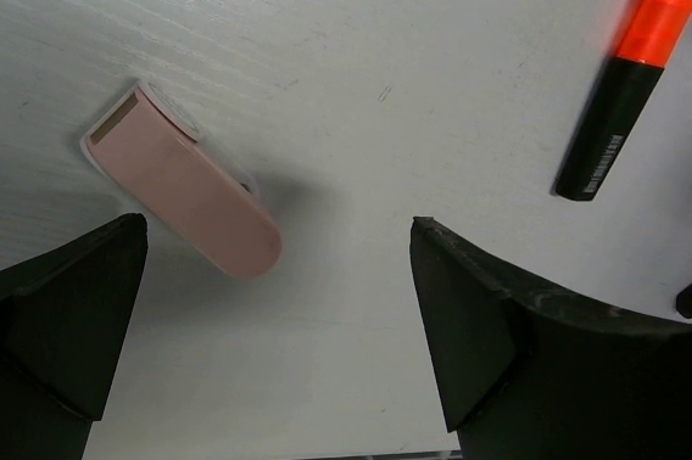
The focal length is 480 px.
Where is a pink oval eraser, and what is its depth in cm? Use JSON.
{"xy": [183, 181], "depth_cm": 13.7}
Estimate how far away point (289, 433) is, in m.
0.253
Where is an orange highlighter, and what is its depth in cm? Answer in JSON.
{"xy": [621, 95], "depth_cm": 22.4}
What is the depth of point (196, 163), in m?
0.137
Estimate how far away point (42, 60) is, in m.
0.141
